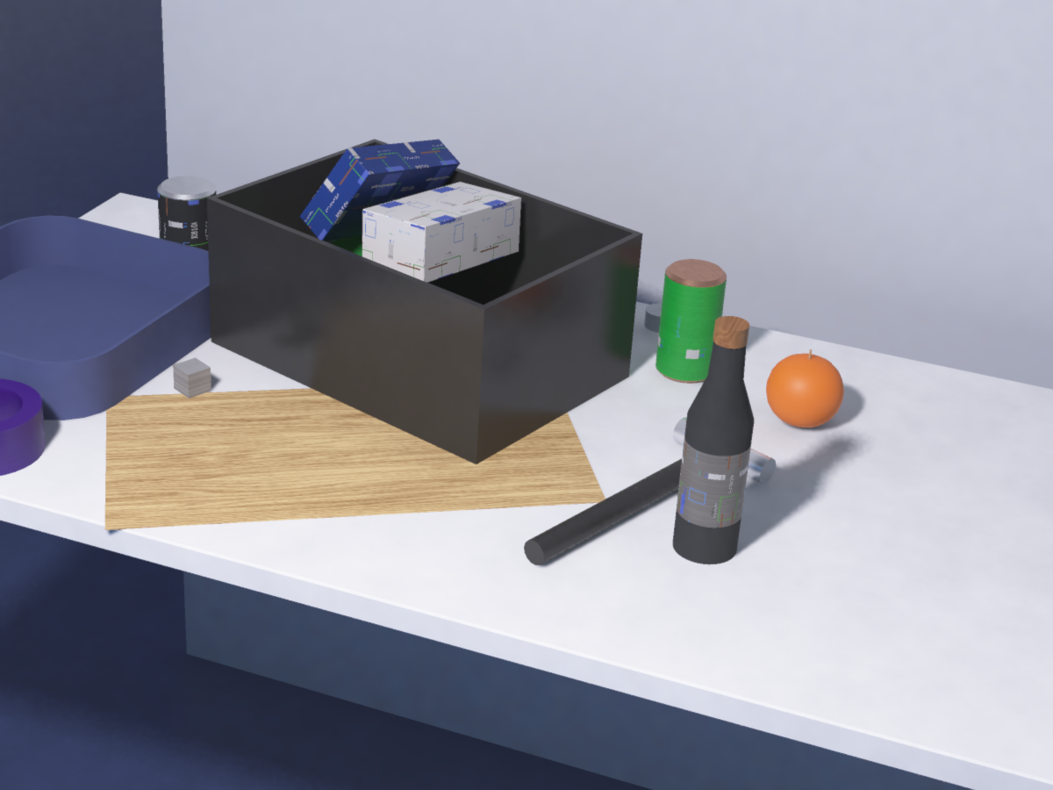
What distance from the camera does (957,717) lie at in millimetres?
1469

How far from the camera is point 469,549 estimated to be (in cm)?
164.6

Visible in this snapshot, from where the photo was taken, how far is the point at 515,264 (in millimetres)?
2001

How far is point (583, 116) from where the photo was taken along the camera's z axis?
7.251ft

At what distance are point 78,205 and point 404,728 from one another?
2142 millimetres

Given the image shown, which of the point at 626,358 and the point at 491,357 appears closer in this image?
the point at 491,357

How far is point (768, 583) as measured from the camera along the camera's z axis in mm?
1626

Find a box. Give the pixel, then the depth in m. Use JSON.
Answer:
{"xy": [375, 183], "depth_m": 1.888}

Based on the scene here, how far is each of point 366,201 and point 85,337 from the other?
13.66 inches

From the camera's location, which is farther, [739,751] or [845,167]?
[739,751]

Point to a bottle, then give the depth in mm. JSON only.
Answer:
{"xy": [716, 453], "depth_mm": 1592}

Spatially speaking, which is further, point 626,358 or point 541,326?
point 626,358

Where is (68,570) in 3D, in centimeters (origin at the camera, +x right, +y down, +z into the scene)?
(-77.2, 29.5, 303.6)

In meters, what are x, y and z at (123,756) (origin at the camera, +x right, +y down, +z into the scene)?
(-0.589, 0.527, 2.628)

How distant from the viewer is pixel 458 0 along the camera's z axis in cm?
220.3

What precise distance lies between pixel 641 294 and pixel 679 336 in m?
0.362

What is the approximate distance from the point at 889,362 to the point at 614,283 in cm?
36.6

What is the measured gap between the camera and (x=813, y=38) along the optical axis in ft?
6.779

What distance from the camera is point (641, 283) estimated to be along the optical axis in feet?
7.484
